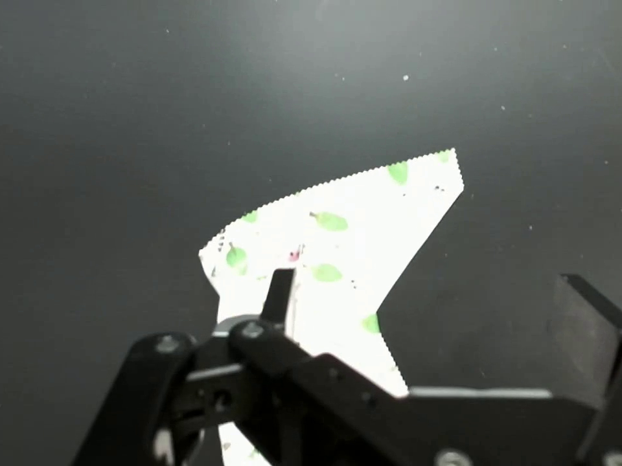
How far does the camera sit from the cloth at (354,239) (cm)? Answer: Its depth is about 28.0 centimetres.
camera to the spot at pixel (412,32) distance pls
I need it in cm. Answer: I'd estimate 27.4 centimetres.
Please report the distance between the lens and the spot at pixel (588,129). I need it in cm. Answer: Roughly 27.3 centimetres.
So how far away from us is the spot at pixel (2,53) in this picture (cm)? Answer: About 28.3 centimetres.
